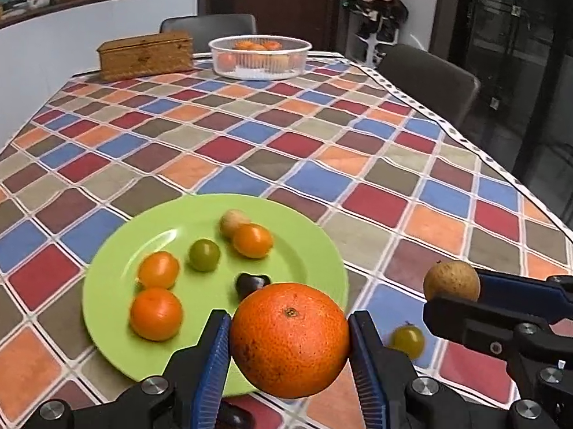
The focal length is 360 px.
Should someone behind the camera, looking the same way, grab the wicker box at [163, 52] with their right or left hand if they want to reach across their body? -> right
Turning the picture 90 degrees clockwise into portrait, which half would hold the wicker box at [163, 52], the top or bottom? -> top
